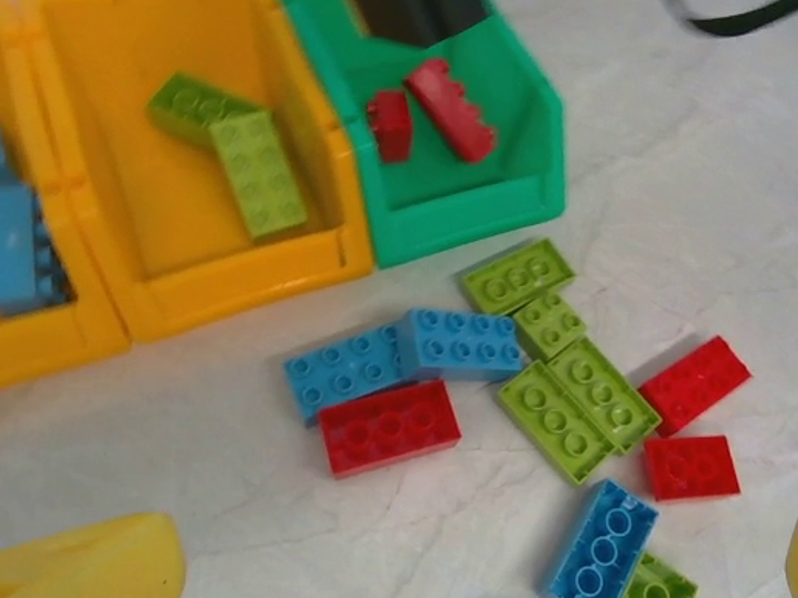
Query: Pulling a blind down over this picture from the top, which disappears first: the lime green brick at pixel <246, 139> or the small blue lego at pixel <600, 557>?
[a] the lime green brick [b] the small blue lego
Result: a
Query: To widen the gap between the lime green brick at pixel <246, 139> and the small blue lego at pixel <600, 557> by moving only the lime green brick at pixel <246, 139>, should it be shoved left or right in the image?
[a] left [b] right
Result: a
